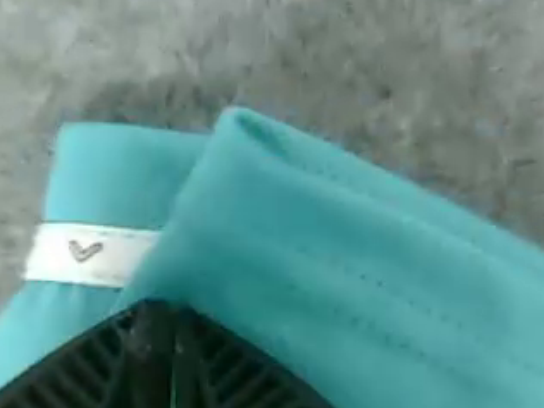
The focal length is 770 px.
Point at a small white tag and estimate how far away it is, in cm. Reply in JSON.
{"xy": [71, 253], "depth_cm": 13.8}
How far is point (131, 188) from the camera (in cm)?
13.8
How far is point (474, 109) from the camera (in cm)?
16.1
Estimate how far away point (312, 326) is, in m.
0.141
